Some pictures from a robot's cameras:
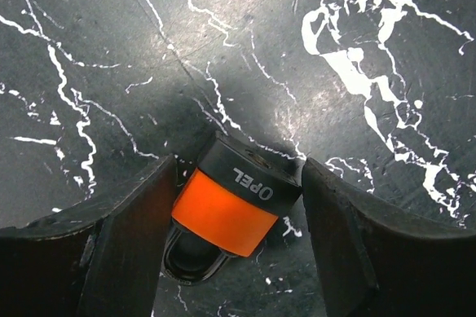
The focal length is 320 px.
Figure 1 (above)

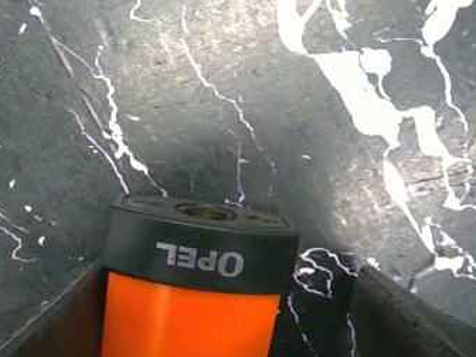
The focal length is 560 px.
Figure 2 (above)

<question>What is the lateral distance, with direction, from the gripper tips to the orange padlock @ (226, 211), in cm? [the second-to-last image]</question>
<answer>Left: 0.4 cm</answer>
